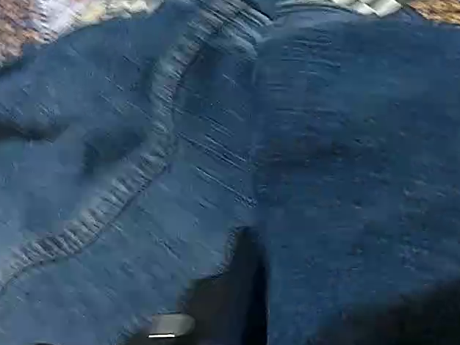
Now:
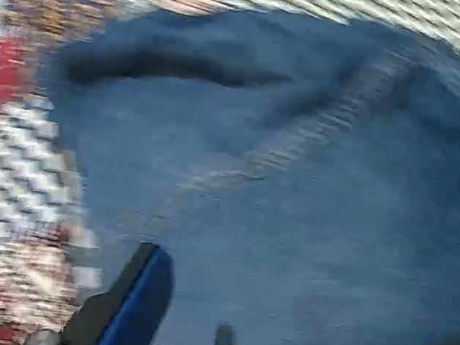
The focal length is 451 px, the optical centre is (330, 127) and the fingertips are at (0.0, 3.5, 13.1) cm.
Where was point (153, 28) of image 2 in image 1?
out of view
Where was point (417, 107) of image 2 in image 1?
[216, 107]
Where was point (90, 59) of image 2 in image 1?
out of view
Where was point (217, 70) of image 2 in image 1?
[21, 128]
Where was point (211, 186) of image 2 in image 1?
[18, 278]
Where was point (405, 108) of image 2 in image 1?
[206, 113]
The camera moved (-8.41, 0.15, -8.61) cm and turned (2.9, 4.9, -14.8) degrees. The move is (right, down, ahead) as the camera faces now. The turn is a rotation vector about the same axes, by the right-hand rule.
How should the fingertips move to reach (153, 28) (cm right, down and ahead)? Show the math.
Match in image 1: out of view, so can't triangulate
Depth ≈ 24.7 cm
Right of the camera ≈ -10.4 cm
Down from the camera ≈ -5.9 cm
From the fingertips = (right, down, depth) − fingertips = (-10.4, -5.9, 24.7) − (0.0, 3.5, 13.1) = (-10.4, -9.4, 11.6) cm
Would closing now pinch that exact spot? no
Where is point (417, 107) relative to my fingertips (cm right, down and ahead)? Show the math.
Match in image 1: (216, 107)
Lens distortion: small
With the camera's turn undone = (216, 107) rotated by (-2.9, -4.9, 14.8) degrees = (181, 95)
Shift in x = 181 − 417 = -236 px
Pixels from centre = 181 − 330 = -149 px
Depth = (focal length × move right − pixels from centre × move ahead) / shift = (451 × (-8.41) − (-149) × (-8.61)) / (-236) = (-3792.91 − 1282.89) / (-236) = -5075.8 / (-236) = 21.5 cm
Right of the camera = (x − centre x) × depth / focal length = (417 − 330) × 21.5 / 451 = 4.1 cm
Down from the camera = (y − centre y) × depth / focal length = (107 − 127) × 21.5 / 451 = -1.0 cm
From the fingertips = (right, down, depth) − fingertips = (4.1, -1.0, 21.5) − (0.0, 3.5, 13.1) = (4.1, -4.5, 8.4) cm
Would closing now pinch that exact spot? no
